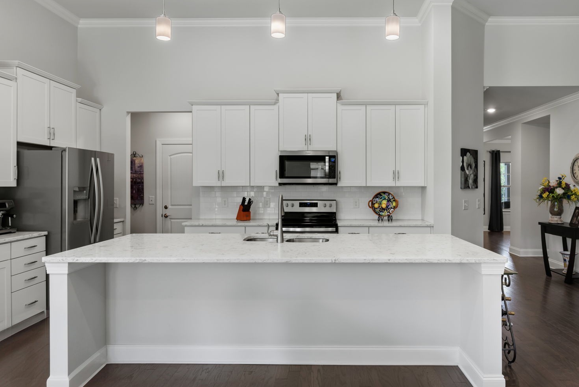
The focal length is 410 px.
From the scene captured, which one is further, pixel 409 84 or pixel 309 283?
pixel 409 84

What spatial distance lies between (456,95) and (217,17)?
3.12 meters

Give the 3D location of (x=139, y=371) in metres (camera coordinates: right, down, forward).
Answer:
(-1.02, 1.21, 2.88)

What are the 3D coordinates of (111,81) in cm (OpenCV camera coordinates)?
(-233, -147, 544)

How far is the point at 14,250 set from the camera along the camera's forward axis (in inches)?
142

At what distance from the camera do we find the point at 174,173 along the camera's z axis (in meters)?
6.54

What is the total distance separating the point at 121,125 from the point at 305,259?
402 cm

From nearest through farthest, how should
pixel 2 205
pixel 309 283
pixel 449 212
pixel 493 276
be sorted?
pixel 493 276 → pixel 309 283 → pixel 2 205 → pixel 449 212

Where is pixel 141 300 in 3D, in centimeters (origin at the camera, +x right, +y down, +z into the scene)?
(-105, 76, 300)

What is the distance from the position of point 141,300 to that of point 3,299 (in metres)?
1.37

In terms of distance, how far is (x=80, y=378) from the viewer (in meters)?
2.68

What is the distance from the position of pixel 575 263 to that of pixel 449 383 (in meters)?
4.34

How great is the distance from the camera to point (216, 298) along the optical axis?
9.64ft

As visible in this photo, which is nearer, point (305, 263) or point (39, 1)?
point (305, 263)

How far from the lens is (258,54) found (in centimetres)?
532

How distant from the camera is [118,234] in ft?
17.2

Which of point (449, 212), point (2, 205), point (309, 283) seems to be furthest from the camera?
point (449, 212)

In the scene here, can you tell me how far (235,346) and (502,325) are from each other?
1.91 meters

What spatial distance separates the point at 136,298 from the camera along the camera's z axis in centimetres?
300

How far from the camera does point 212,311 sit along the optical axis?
9.67ft

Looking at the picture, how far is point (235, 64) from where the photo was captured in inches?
211

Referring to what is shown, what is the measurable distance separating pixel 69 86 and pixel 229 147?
1.85 metres

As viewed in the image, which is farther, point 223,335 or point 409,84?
point 409,84
